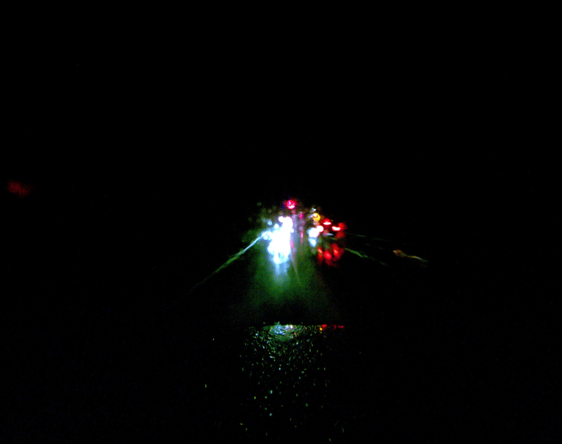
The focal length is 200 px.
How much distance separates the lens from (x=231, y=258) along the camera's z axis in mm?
8572

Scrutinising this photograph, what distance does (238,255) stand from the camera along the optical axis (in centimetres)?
939

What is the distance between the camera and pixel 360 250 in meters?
10.4

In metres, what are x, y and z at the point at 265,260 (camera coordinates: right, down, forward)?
(-0.69, 1.52, 8.30)

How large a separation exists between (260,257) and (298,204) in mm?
61249

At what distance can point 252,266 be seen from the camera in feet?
24.0

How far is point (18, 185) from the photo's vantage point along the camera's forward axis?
4525mm

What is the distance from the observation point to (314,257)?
884 centimetres

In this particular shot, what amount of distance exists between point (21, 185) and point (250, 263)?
6.15 m

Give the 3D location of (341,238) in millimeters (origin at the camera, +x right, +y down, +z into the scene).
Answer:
(4290, 1038, 14315)

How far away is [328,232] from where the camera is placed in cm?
1444

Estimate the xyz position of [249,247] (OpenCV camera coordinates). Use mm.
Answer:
(-2021, 1447, 12243)

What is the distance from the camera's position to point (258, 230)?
3135cm

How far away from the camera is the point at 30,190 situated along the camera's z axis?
4563 millimetres
